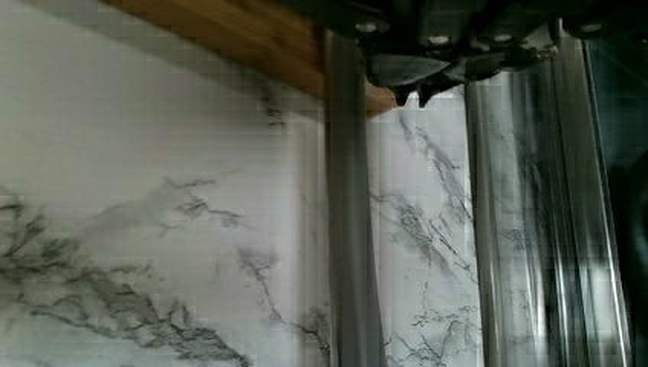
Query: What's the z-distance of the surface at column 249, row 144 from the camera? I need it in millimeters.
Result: The distance between the lens and the surface at column 249, row 144 is 203 millimeters.
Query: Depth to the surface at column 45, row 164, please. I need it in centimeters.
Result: From the viewpoint of this photo, the surface at column 45, row 164 is 15.4 centimeters away.
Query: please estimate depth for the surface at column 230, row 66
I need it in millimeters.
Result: Looking through the camera, the surface at column 230, row 66 is about 204 millimeters away.
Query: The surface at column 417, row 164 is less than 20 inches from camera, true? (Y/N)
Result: Y.
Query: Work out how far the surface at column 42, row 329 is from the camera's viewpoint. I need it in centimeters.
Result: In this image, the depth of the surface at column 42, row 329 is roughly 14.4 centimeters.
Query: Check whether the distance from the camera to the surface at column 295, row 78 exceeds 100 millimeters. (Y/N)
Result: Y.
